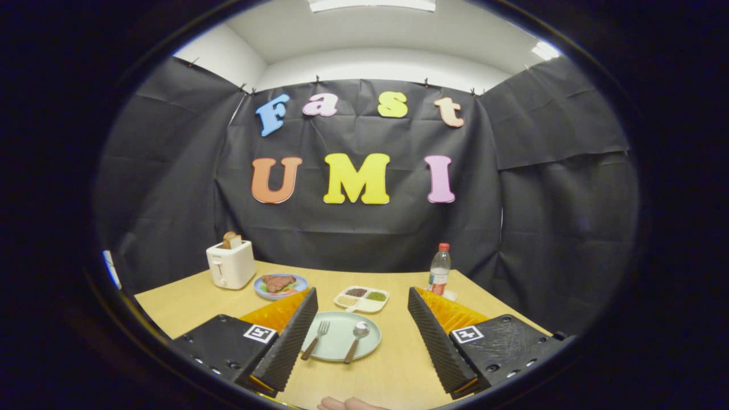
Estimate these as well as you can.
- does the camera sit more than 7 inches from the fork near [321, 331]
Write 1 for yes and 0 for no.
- 1
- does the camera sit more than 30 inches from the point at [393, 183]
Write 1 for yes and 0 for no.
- 1
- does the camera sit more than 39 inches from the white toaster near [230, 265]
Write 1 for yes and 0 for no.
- 0
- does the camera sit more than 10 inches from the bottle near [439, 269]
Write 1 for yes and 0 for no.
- 1
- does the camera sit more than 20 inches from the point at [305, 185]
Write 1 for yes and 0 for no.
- 1
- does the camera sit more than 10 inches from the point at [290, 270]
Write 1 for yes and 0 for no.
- 1
